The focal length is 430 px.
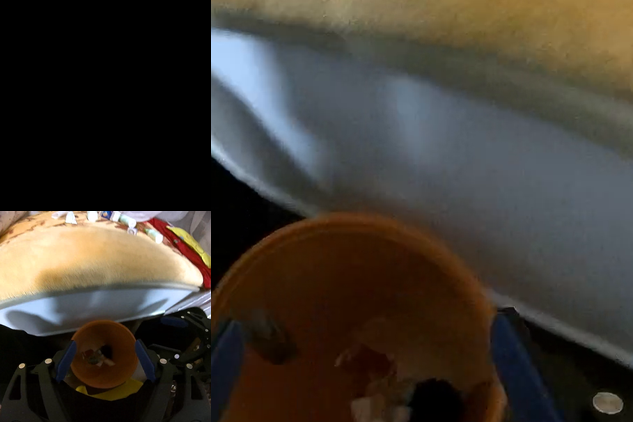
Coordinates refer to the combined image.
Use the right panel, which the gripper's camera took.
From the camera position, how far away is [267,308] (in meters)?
0.382

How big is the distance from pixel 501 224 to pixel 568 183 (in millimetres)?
95

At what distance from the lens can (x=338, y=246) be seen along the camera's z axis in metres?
0.362

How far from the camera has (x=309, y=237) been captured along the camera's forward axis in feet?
1.123

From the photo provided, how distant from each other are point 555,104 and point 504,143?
0.282 feet

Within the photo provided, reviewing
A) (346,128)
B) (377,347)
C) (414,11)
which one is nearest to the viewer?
(414,11)

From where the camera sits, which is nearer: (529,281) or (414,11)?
(414,11)

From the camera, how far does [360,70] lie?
24.1cm

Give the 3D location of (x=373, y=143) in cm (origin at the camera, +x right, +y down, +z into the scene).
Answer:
(-3.5, -5.0, 31.4)

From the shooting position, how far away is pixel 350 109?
285 mm

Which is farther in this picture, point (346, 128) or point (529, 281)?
point (529, 281)

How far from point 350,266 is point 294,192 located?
168mm

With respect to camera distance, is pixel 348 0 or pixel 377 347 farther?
pixel 377 347

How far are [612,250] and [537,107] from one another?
15.9 cm

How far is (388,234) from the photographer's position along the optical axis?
1.102ft

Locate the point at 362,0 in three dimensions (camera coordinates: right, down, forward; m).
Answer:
(-0.021, -0.082, 0.151)

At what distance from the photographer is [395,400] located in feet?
1.563

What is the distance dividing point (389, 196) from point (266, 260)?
0.404 ft

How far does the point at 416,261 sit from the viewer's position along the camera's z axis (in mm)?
365

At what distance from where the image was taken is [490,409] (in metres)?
0.271

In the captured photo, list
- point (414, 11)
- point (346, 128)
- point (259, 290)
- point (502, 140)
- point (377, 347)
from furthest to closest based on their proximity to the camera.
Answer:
point (377, 347), point (259, 290), point (346, 128), point (502, 140), point (414, 11)

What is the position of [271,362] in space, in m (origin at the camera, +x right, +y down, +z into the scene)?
(-0.158, 0.163, 0.417)

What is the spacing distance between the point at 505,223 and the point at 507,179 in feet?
0.198
